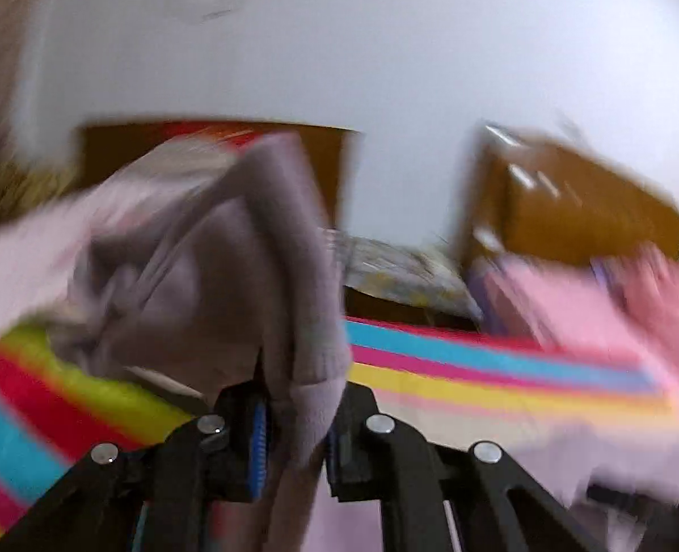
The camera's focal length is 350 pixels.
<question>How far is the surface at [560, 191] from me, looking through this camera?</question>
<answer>143.0 centimeters, roughly.</answer>
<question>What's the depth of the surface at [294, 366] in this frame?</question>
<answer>It's roughly 8.4 centimeters from the lens.</answer>
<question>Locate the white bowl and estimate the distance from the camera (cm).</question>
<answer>The camera can't see the white bowl from here.</answer>
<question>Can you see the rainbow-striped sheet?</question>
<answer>Yes</answer>
